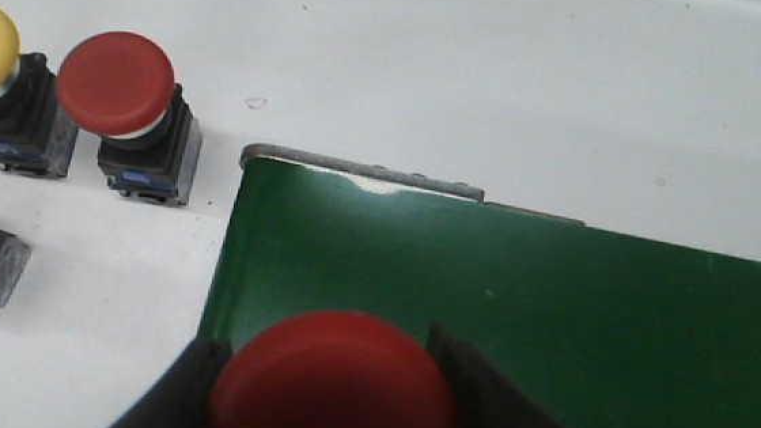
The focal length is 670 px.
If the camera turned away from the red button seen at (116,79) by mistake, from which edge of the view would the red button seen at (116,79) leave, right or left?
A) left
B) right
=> A) left
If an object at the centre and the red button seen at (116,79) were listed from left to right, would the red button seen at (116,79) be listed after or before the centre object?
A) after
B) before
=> B) before
